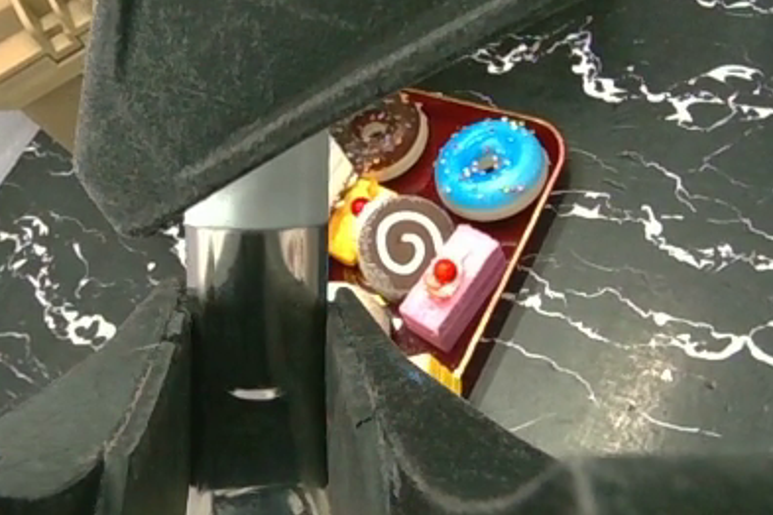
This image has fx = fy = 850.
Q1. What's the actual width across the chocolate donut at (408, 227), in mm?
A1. 46 millimeters.

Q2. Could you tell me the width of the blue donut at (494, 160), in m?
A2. 0.067 meters.

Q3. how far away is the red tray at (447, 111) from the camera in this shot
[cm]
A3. 57.6 centimeters.

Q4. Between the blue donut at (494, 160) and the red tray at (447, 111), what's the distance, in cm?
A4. 6.5 centimeters.

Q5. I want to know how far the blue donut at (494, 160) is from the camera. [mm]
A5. 525 millimeters.

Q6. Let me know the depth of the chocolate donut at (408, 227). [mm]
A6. 507 millimeters.

